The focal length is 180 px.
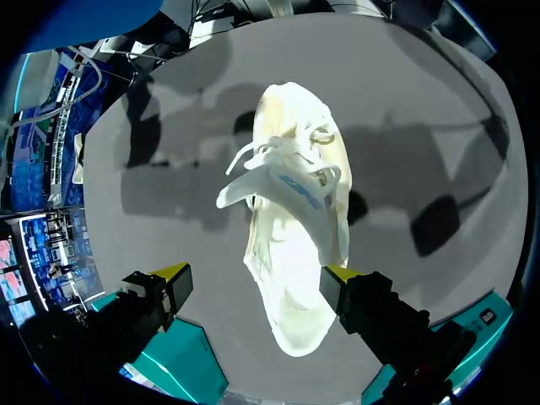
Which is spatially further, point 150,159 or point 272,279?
point 150,159

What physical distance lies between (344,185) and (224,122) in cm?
19.0

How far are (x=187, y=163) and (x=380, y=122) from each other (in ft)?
0.964

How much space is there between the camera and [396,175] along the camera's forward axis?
18.3 cm

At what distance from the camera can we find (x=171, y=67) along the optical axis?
26.9 cm

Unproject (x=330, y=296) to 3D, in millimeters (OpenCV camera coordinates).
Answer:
(36, 52, 84)

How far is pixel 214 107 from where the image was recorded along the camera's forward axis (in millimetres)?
246

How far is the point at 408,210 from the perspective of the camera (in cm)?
18.1

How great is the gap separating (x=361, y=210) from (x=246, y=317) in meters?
0.253

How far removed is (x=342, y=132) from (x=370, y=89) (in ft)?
0.285

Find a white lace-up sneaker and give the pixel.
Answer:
(295,245)

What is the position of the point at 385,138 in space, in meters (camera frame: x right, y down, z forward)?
(0.156, -0.082, 0.182)

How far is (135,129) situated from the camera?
12.17 inches

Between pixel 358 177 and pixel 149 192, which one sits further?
pixel 149 192

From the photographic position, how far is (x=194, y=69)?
0.826ft

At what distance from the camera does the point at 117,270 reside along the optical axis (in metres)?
0.391

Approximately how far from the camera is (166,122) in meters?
0.277
